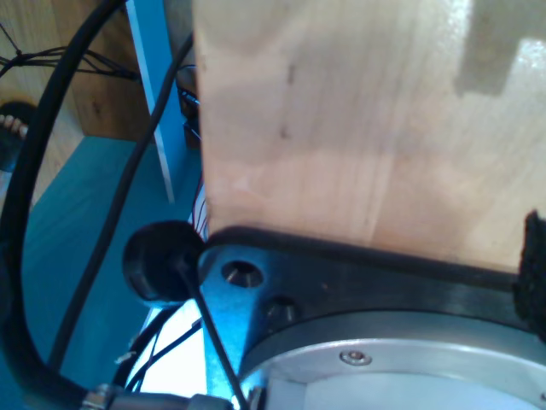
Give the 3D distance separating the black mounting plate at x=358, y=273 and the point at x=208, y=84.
around 5.9 cm
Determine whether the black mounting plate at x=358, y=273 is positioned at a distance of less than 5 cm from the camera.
no
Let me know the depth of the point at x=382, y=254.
around 13.0 cm
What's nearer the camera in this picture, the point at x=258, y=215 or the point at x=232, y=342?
the point at x=258, y=215
